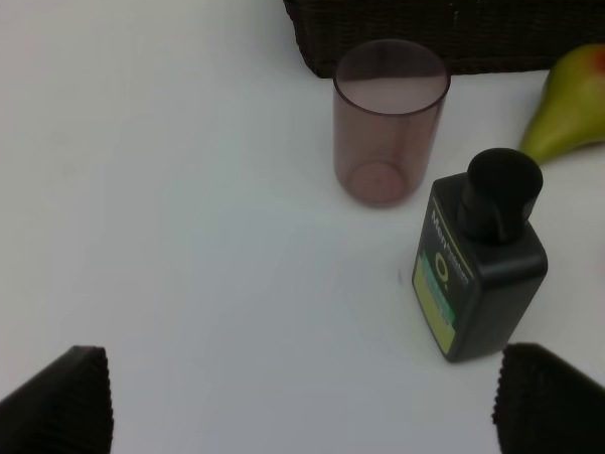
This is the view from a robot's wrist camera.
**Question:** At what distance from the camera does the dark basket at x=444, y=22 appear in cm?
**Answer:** roughly 42.8 cm

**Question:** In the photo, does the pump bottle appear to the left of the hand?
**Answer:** no

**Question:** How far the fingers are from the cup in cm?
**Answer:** roughly 23.5 cm

